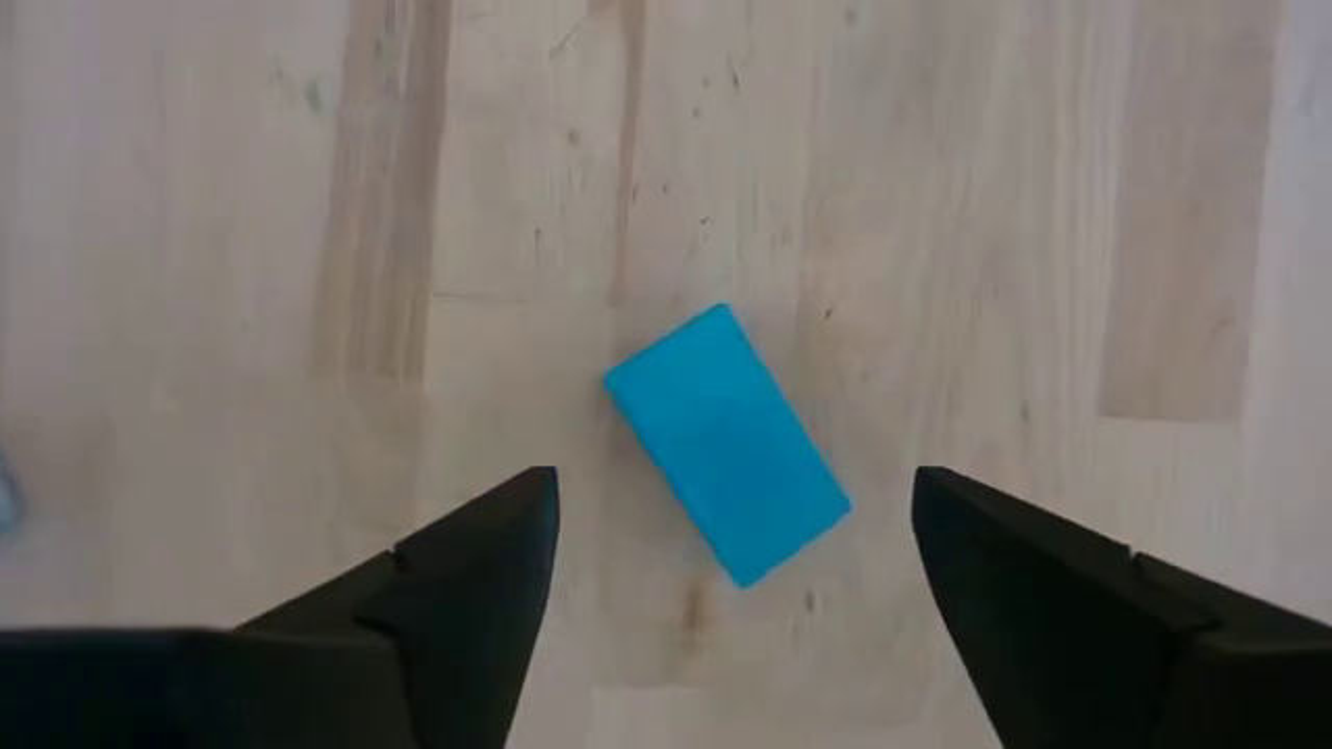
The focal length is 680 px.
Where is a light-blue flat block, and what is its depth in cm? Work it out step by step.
Pixel: (727, 442)
Opposite edges: (660, 337), (797, 553)
Size in pixels = sqrt((797 - 660)^2 + (553 - 337)^2) = 256 px
True size: about 6.2 cm
Distance = focal length * true size / size in pixels = 680 * 6.2 / 256 = 16.5 cm
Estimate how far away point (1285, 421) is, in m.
0.20
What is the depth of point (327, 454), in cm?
16.4
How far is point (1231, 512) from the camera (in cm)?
20.1
